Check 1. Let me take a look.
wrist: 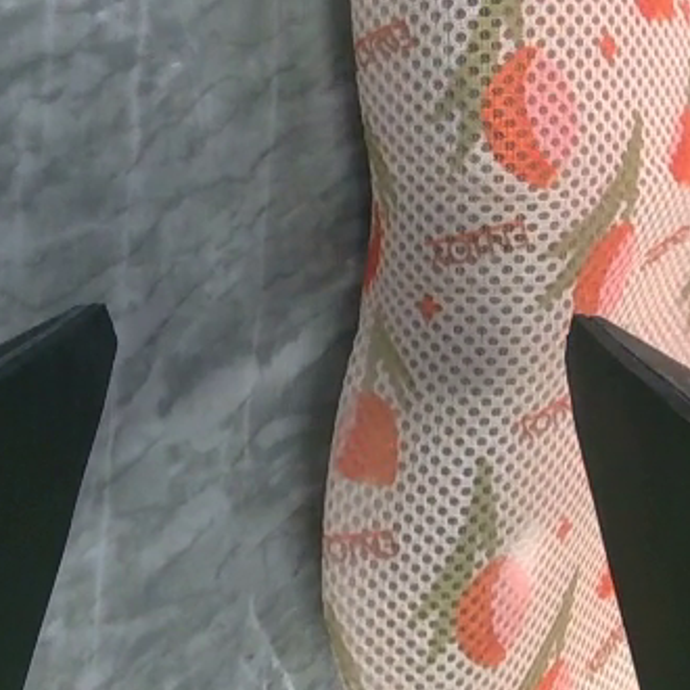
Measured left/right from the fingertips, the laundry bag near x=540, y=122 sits forty-two millimetres right.
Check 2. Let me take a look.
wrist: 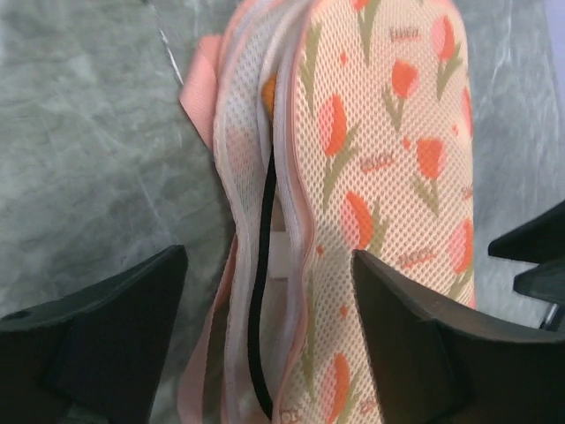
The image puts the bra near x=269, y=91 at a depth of one hundred forty-three millimetres.
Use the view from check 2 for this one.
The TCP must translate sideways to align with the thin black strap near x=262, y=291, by two millimetres left.
